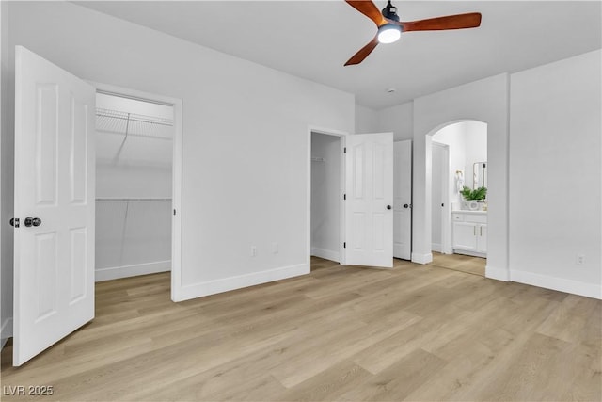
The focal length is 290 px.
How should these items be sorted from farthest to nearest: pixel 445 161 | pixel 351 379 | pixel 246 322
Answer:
pixel 445 161
pixel 246 322
pixel 351 379

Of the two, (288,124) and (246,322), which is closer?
(246,322)

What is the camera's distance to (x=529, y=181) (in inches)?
149

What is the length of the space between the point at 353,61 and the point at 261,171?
1677 millimetres

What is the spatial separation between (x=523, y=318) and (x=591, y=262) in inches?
56.6

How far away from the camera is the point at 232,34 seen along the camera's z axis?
9.90ft

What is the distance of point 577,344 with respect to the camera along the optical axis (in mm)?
2232

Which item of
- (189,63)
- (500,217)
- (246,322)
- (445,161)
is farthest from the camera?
(445,161)

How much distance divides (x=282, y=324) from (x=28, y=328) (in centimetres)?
176

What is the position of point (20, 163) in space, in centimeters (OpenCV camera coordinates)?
(-183, -25, 192)

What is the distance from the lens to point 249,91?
11.9ft

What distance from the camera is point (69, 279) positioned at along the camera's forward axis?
231 centimetres

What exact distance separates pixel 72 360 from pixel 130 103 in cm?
327

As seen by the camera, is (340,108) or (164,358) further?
(340,108)

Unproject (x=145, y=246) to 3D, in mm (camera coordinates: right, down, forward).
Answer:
(-2200, 638, 4164)

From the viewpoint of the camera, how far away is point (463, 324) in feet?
8.45

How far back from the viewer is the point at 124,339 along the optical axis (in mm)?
2266

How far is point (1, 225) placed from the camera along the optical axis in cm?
223

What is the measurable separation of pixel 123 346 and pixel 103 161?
2.66 metres

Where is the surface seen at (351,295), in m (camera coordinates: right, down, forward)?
(0.57, 1.06, 3.32)

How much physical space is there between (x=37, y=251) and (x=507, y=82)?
530cm

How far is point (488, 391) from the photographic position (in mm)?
1684

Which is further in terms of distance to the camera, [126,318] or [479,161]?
[479,161]
